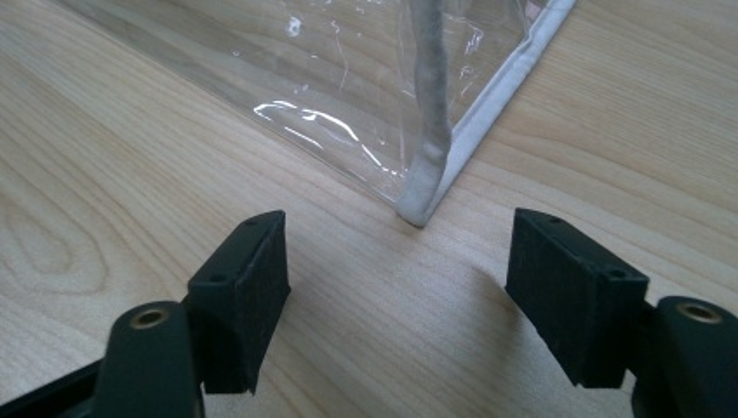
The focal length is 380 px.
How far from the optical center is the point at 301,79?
0.506 feet

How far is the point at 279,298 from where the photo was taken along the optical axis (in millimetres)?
90

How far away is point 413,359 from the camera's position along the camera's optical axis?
100 millimetres

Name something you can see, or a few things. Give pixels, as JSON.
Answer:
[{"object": "clear plastic bag", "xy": [427, 204]}]

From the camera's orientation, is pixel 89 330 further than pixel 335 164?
No

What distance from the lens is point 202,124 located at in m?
0.140

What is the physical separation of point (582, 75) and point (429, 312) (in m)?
0.128

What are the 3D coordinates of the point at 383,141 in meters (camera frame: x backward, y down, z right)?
(-0.139, -0.024, 0.006)

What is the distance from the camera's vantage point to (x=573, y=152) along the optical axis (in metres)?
0.140

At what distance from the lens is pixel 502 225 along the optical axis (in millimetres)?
123

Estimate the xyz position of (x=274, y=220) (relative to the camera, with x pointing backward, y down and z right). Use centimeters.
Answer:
(-8.6, 0.3, -2.1)

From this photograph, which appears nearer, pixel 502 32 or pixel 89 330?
pixel 89 330

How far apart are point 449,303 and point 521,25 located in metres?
0.144

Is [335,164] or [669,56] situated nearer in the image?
[335,164]

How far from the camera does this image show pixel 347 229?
120mm

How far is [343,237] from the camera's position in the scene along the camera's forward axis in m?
0.118

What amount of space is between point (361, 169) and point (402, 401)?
73 mm

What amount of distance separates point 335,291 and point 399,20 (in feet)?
0.440
